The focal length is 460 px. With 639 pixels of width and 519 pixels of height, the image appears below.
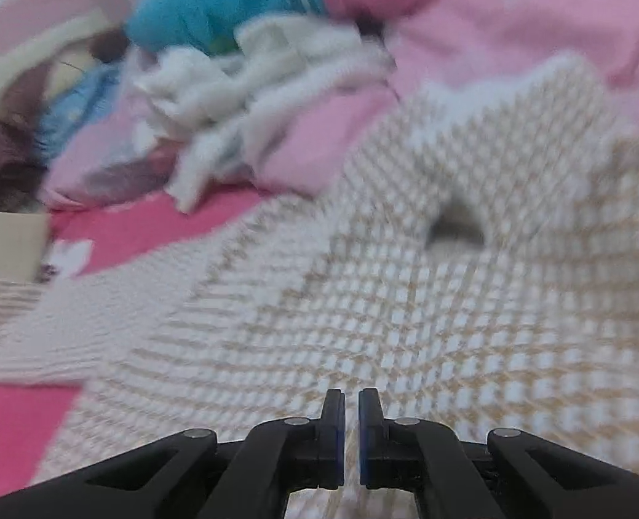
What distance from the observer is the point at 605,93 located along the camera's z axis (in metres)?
0.24

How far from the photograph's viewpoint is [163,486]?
0.07m

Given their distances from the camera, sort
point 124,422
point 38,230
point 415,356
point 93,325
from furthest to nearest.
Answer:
1. point 38,230
2. point 93,325
3. point 124,422
4. point 415,356

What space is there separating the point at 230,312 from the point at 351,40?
0.38m

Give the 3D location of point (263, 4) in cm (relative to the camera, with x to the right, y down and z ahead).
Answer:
(-7.8, -33.4, 53.4)

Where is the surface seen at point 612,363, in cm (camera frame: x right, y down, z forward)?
(13.6, 4.7, 17.8)

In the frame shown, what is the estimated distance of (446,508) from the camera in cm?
6.0

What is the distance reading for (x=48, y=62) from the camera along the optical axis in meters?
0.94

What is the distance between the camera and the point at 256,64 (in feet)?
1.61

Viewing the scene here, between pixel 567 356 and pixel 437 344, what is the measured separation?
6.7 centimetres

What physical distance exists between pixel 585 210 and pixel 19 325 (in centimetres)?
56.8

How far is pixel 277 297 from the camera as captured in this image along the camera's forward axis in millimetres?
304

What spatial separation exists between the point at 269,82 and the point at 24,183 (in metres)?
0.68

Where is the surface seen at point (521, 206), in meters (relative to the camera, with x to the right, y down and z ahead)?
(0.121, -0.033, 0.258)

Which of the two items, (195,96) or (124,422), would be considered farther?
(195,96)

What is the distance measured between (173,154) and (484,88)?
0.41m

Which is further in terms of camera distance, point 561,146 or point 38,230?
point 38,230

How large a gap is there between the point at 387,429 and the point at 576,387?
12.8cm

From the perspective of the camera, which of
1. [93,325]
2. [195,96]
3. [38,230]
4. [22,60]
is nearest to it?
[93,325]

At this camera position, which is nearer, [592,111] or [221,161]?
[592,111]

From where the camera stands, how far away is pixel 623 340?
0.599ft

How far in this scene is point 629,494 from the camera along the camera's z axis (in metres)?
0.06

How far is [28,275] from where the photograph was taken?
539mm
